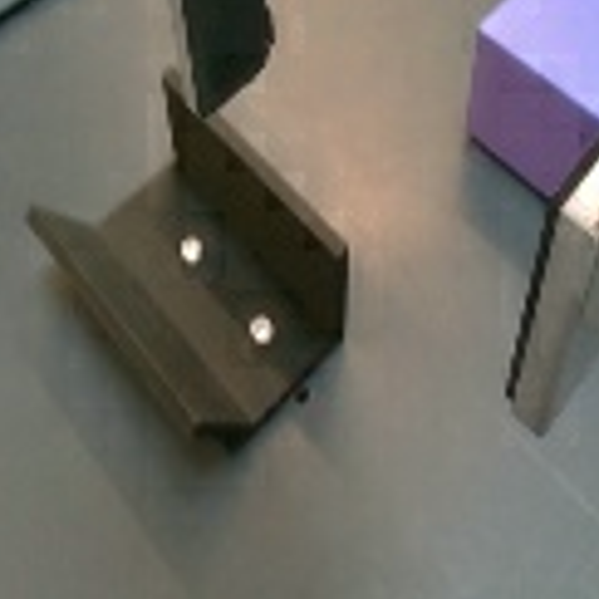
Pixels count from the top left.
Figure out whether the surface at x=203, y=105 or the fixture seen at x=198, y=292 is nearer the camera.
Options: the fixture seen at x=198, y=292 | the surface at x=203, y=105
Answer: the surface at x=203, y=105
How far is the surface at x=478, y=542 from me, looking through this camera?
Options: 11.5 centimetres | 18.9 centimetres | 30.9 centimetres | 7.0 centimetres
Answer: 30.9 centimetres
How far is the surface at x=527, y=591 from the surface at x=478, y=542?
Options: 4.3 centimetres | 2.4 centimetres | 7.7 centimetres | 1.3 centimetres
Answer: 2.4 centimetres
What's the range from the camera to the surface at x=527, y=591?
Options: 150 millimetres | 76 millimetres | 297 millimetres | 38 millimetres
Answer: 297 millimetres
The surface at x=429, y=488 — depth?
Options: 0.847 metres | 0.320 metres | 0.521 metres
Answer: 0.320 metres
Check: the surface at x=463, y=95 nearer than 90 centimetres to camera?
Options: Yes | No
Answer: Yes
